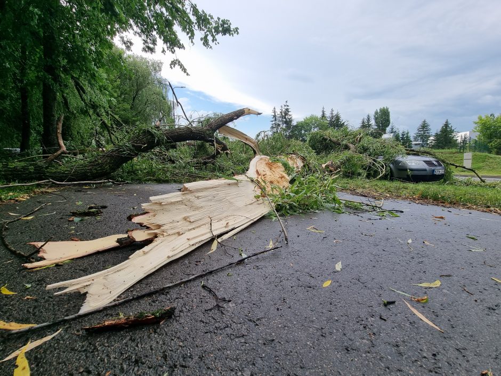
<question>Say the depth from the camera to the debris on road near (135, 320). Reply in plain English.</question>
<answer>The estimated depth of the debris on road near (135, 320) from the camera is 80.5 cm.</answer>
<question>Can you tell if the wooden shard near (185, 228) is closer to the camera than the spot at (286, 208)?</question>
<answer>yes</answer>
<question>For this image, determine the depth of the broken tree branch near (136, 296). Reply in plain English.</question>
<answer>The broken tree branch near (136, 296) appears at a camera distance of 89.7 cm.</answer>
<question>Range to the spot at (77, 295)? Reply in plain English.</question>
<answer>From the viewpoint of this photo, the spot at (77, 295) is 89.8 cm away.</answer>
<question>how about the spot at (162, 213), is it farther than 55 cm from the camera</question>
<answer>yes</answer>
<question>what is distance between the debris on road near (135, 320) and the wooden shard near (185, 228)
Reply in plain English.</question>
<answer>As the crow flies, the debris on road near (135, 320) to the wooden shard near (185, 228) is 51.2 cm.</answer>
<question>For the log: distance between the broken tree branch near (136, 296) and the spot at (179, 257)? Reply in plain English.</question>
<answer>A string stretched from the broken tree branch near (136, 296) to the spot at (179, 257) would measure 26.6 cm.</answer>
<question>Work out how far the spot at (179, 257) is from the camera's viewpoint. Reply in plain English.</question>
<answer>From the look of it, the spot at (179, 257) is 113.9 cm from the camera.</answer>
